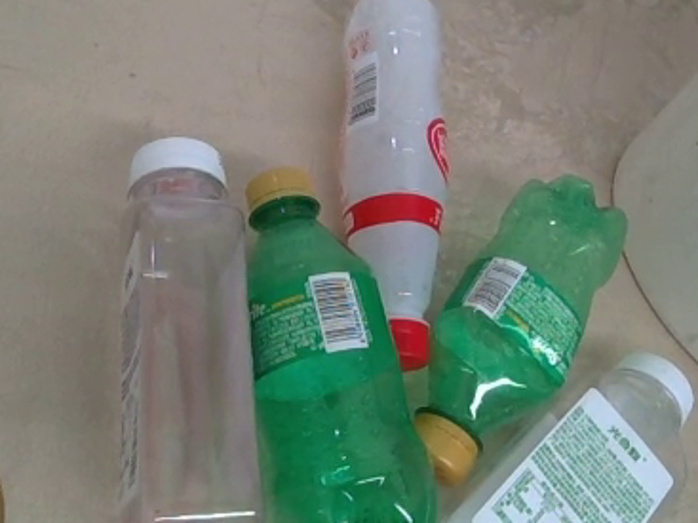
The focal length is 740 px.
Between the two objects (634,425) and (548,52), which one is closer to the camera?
(634,425)

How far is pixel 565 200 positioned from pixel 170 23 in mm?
234

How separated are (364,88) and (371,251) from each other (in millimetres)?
91

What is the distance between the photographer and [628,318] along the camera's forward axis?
16.73 inches

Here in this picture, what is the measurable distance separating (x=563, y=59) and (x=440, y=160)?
0.730 ft

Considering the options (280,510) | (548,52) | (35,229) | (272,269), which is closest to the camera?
(280,510)

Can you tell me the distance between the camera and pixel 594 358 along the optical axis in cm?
40.2

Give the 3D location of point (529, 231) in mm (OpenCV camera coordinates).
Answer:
(87, -15, 355)

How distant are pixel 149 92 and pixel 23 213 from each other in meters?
0.095

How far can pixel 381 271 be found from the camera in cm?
34.1

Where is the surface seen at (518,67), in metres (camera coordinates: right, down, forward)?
(0.117, -0.134, 0.501)

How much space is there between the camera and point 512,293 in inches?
12.89

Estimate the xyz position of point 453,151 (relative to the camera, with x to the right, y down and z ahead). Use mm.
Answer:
(62, -66, 438)

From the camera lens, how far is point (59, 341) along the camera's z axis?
0.993ft

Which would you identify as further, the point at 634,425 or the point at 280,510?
the point at 634,425

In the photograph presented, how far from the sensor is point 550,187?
37.3cm

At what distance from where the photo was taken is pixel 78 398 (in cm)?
29.5

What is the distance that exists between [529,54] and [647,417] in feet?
0.911

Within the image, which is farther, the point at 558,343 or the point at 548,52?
the point at 548,52

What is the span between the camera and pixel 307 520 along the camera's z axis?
0.266 metres

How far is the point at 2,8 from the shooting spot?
0.367 meters

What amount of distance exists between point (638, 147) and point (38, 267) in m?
0.351

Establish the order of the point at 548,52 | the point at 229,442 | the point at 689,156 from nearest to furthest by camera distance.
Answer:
the point at 229,442 < the point at 689,156 < the point at 548,52
